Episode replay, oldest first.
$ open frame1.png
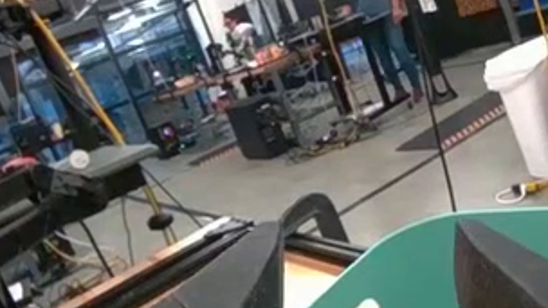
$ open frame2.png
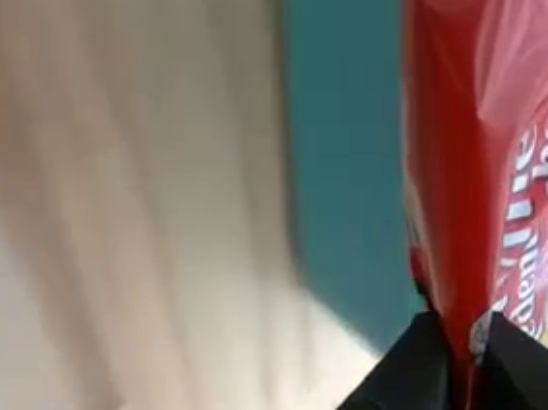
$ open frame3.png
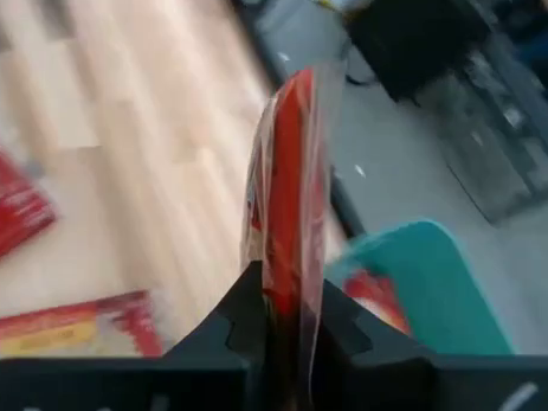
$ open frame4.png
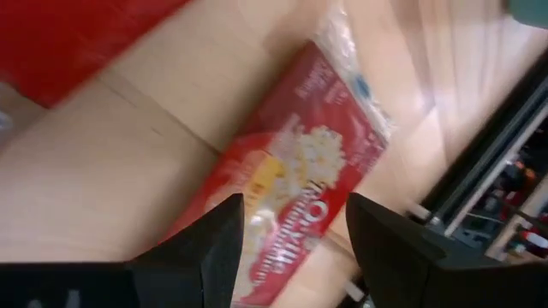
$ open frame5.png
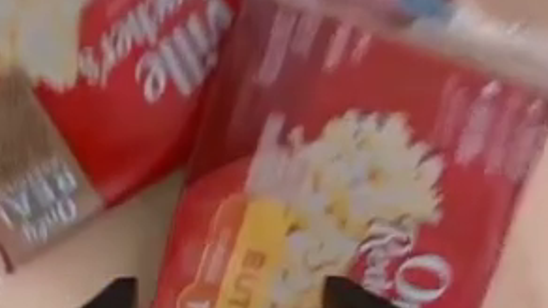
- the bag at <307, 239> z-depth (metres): 0.16
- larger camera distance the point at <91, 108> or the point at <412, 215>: point at <412, 215>
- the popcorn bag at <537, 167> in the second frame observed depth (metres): 0.09
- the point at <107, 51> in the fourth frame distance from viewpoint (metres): 0.08
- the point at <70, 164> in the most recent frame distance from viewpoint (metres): 0.15
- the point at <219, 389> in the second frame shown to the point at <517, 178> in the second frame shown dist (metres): 0.20
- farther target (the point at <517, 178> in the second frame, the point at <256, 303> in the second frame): point at <256, 303> in the second frame
